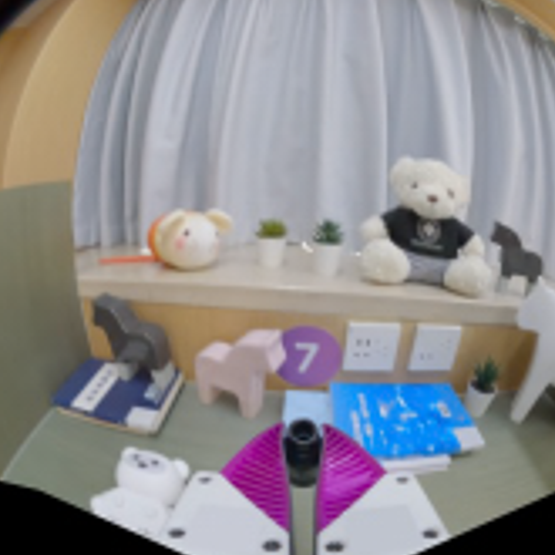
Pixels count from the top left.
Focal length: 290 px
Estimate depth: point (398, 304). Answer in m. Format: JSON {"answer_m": 0.437}
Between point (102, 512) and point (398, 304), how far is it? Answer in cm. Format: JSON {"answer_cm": 50.8}
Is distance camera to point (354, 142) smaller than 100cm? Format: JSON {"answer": true}
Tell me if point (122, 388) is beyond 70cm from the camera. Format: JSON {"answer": false}
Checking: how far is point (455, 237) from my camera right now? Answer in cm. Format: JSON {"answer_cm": 46.7}
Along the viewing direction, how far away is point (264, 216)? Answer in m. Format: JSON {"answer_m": 0.911}
